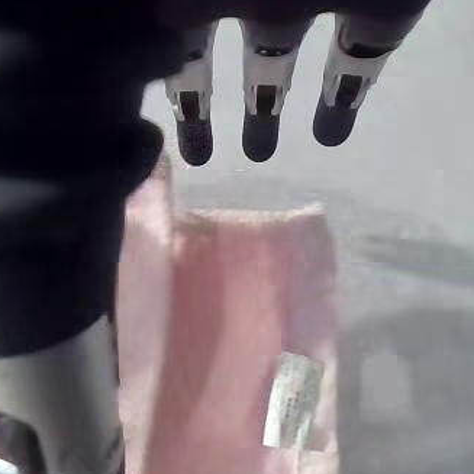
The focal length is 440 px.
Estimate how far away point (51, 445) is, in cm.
6.6
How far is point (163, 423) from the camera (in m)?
0.158
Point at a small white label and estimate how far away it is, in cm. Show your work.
Location: (292, 402)
Edge pixels: (281, 449), (303, 355)
Span in pixels = √((303 - 281)² + (449 - 355)²) = 97 px
Physical span ≈ 3.8 cm
Distance = focal length · physical span / span in pixels = 440 · 3.8 / 97 = 17.2 cm
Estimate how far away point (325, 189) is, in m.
0.215
